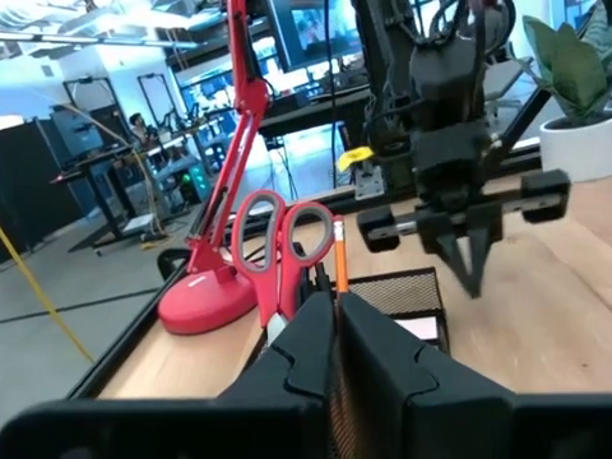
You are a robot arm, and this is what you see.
Q1. Looking at this photo, what's the depth of point <304, 65>?
A1. 1.25 m

Q2. Quick one: depth of point <453, 348>?
A2. 0.34 m

Q3. I need to know: is point <483, 258> nearer the camera than point <130, 142> is?
A3. Yes

Q4. Estimate the distance from the camera to point <101, 147>.
A4. 3.81 m

Q5. Which is at a greater distance from the camera, point <31, 343> or point <611, 128>?
A5. Point <31, 343>

